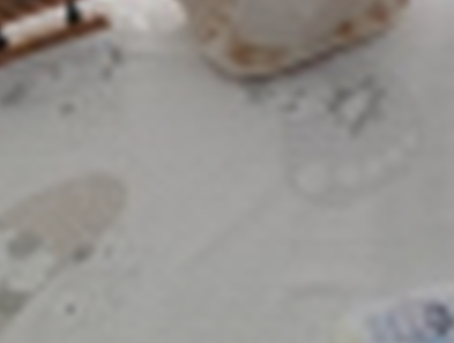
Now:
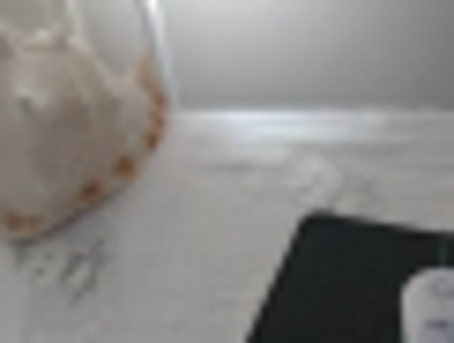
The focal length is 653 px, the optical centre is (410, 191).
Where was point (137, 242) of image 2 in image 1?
[421, 78]
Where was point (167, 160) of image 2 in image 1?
[424, 13]
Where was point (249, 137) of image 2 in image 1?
out of view
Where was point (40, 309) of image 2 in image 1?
[305, 141]
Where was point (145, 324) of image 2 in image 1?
out of view
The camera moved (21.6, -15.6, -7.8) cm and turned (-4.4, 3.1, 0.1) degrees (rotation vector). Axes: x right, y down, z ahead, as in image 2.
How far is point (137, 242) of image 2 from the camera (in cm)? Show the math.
In image 1: (421, 78)
Lens distortion: too large to triangulate
Depth by eye ≈ 52.0 cm
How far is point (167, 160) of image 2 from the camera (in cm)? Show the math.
In image 1: (424, 13)
Lens distortion: too large to triangulate
Depth by eye ≈ 59.2 cm
